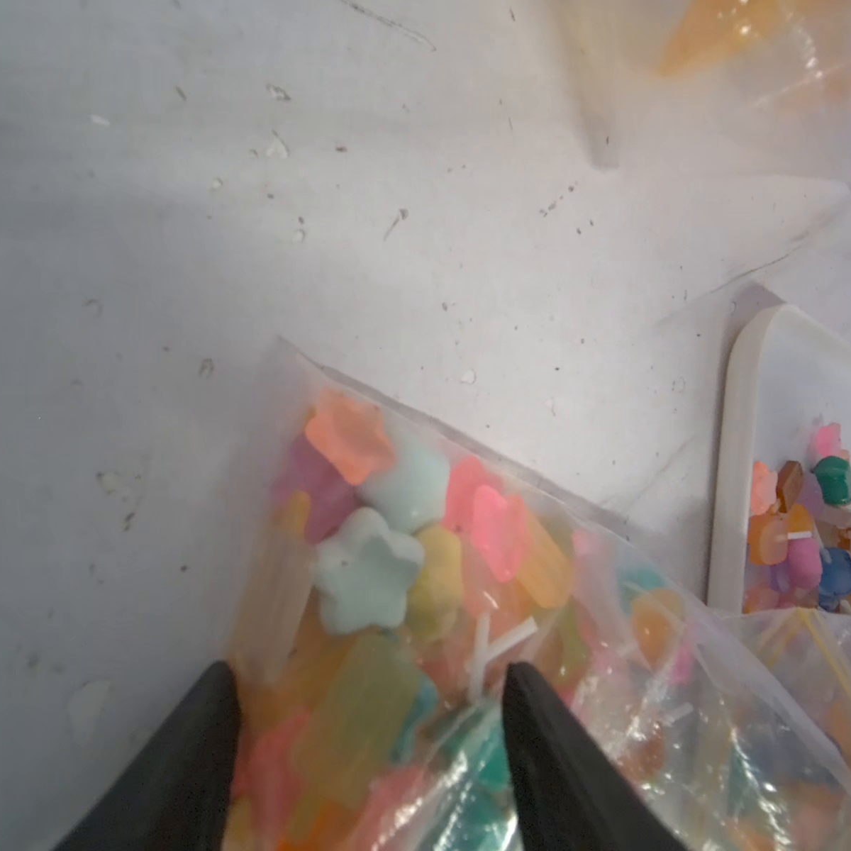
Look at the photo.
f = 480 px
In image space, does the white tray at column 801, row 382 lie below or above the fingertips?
Above.
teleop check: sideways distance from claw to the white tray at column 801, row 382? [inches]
8.6 in right.
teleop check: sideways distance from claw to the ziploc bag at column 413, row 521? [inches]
0.3 in right.
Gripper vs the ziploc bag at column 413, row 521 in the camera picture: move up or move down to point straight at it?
Up.
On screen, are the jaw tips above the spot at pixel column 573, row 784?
Yes.
